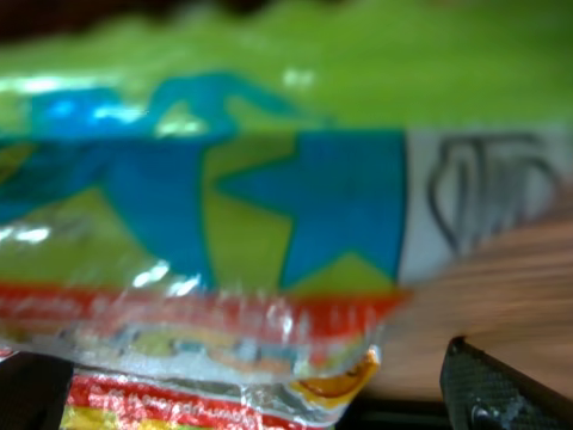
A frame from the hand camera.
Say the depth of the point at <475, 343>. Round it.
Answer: Maybe 10 centimeters.
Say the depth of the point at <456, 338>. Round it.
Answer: Maybe 10 centimeters.
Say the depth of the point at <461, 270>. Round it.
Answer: Maybe 7 centimeters.
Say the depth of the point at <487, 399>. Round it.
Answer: Maybe 8 centimeters.
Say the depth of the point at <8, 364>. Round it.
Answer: Maybe 7 centimeters.
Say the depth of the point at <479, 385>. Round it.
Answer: Maybe 8 centimeters.
